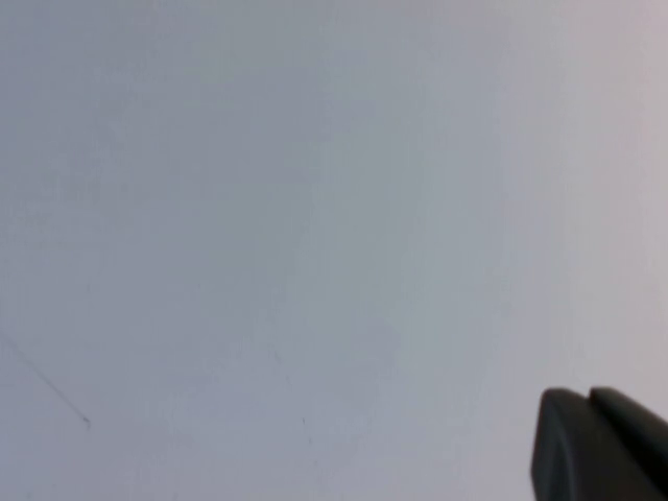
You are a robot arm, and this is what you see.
camera range to the surface at (86,225): 11.0 inches.
depth to the surface at (196,105): 11.3 inches.
camera range to the surface at (380,185): 12.2 inches.
spatial distance the surface at (614,263) to the surface at (86,225): 10.6 inches.
the surface at (519,148)–the surface at (621,141) distance: 2.4 inches.
the surface at (523,293) distance from lens: 13.2 inches.
distance from camera to the surface at (621,141): 13.4 inches.
